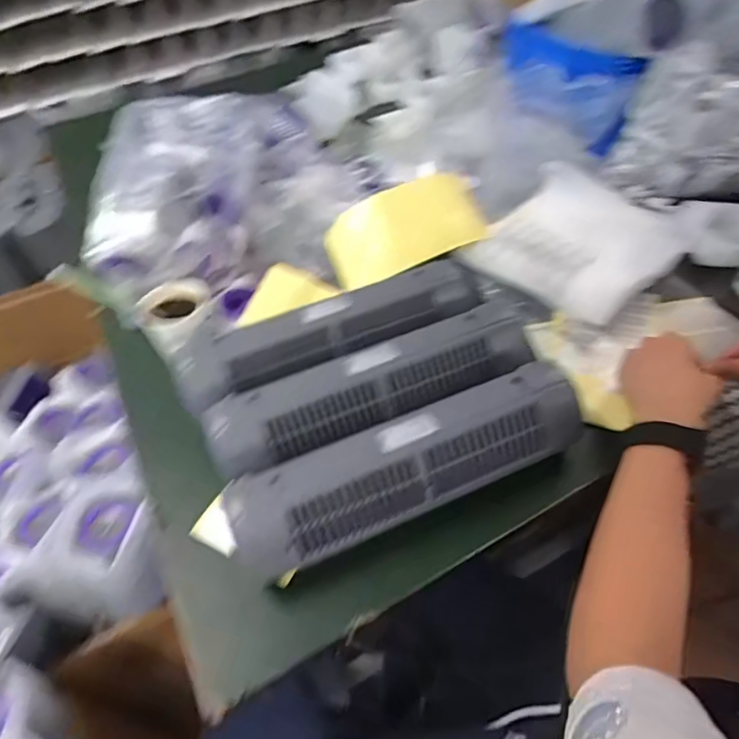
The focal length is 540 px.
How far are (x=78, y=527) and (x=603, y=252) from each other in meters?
0.686

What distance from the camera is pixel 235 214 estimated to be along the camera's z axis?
72.0cm

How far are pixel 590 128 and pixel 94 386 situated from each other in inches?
32.57

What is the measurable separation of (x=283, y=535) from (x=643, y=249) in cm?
52.6

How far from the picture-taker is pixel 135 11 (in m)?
1.657

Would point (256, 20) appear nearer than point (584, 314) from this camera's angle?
No

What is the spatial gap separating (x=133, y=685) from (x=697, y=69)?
3.468 ft

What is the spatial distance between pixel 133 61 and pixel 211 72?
0.269 metres

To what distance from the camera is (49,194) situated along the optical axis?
119.5cm

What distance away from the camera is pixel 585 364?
574 mm

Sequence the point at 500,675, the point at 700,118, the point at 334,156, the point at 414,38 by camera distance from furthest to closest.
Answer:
the point at 414,38 > the point at 334,156 > the point at 700,118 > the point at 500,675

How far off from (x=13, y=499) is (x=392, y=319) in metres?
0.505

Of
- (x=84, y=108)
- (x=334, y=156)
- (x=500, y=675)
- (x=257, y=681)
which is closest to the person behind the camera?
(x=257, y=681)

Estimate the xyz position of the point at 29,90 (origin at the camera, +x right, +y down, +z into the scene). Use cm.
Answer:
(-104.0, -85.2, 163.9)

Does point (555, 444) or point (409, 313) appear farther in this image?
point (409, 313)

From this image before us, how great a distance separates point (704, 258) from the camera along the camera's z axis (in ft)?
2.171

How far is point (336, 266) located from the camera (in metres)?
0.709

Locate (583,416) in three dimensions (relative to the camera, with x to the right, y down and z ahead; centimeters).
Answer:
(21.3, 4.6, 53.3)

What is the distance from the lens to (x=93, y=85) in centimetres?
172.4

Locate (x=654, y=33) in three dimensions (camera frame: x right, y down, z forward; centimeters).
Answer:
(38.8, -45.8, 73.0)

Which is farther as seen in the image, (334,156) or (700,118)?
(334,156)

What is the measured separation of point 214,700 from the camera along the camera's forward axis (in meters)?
0.382

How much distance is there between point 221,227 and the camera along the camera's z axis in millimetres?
728
